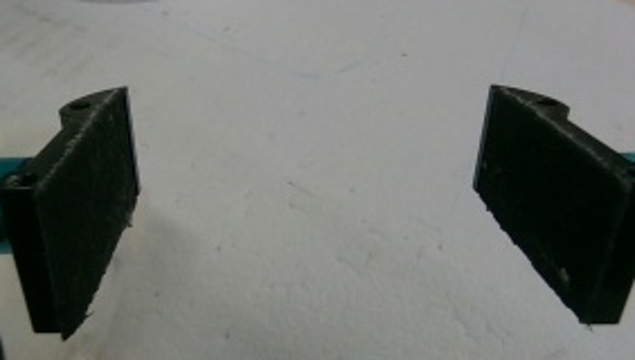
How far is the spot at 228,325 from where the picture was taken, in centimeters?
It's roughly 16.7 centimeters from the lens.
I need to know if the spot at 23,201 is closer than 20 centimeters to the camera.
Yes.
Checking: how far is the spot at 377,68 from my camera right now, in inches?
Depth: 10.3 inches.
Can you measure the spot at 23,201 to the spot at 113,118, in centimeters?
~3.8 centimeters
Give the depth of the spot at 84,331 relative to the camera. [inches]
It's roughly 6.2 inches from the lens.
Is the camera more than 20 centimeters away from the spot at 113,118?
No.
